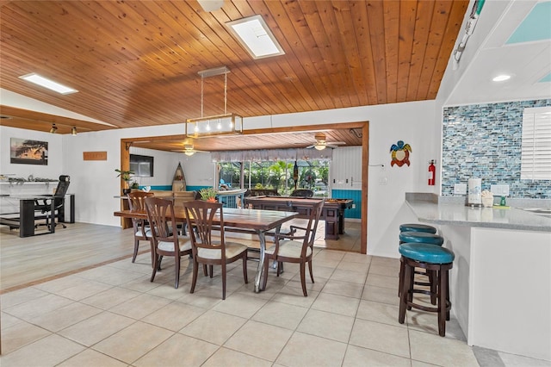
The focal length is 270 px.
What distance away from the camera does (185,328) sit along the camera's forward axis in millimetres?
2100

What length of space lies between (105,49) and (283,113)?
9.31 feet

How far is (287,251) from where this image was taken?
9.37 ft

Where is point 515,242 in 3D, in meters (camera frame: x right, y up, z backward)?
(1.62, -0.40, -1.80)

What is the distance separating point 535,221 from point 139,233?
4.04m

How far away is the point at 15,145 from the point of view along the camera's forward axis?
21.8 feet

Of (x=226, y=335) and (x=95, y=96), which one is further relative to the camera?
(x=95, y=96)

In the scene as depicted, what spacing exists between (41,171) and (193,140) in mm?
4091

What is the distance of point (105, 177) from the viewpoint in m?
6.83

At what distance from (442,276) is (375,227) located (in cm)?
233

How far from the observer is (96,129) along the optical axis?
22.1 ft

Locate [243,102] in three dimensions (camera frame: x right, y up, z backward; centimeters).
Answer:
(-53, 134, -439)

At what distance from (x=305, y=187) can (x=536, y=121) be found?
6745 mm

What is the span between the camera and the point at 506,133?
3004mm

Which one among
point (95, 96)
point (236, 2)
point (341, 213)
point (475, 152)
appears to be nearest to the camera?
point (236, 2)

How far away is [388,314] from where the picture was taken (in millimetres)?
2369

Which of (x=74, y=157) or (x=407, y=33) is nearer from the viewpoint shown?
(x=407, y=33)

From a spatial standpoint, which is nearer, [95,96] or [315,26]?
[315,26]

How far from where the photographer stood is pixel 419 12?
86.0 inches

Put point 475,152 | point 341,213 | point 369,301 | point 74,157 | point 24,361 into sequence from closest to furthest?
point 24,361 < point 369,301 < point 475,152 < point 341,213 < point 74,157

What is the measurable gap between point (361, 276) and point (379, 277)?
21cm

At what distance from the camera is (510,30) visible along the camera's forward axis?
1.62 metres

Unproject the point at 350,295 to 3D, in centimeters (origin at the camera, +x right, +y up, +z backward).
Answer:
(78, -116, -274)
